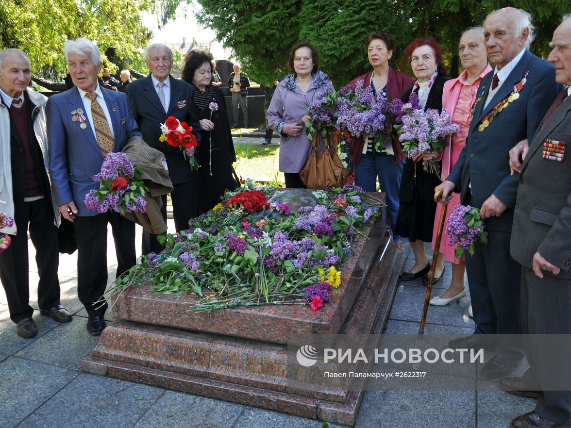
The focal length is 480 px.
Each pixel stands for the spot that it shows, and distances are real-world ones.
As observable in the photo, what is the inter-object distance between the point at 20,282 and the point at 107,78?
829 centimetres

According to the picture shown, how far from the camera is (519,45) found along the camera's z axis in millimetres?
2596

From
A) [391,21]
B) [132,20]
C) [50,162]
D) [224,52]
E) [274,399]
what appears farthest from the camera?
[132,20]

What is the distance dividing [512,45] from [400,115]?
1.48 meters

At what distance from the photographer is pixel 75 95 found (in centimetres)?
344

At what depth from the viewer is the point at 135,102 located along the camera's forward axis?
169 inches

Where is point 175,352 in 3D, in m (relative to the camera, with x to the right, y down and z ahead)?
(-0.67, 0.84, 2.95)

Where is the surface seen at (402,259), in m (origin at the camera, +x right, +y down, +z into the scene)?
(1.15, 0.45, 4.76)

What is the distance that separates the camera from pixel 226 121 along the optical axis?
4956mm

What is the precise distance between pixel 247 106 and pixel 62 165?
44.7ft

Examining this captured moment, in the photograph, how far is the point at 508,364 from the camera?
2.86m

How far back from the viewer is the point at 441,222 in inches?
127

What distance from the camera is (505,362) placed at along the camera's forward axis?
9.37 feet

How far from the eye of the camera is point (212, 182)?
498 cm

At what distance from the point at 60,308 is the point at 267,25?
15.3 feet

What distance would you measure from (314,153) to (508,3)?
3.11 m

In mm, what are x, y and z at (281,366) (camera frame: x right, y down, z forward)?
(-20, 856, 2712)

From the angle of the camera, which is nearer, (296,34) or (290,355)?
(290,355)

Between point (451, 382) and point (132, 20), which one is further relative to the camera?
point (132, 20)

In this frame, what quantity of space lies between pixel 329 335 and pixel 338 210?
1558 millimetres

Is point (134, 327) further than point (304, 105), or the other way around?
point (304, 105)

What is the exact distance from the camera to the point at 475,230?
8.73 ft

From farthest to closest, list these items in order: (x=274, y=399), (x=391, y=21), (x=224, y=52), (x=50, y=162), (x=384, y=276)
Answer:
(x=224, y=52)
(x=391, y=21)
(x=384, y=276)
(x=50, y=162)
(x=274, y=399)
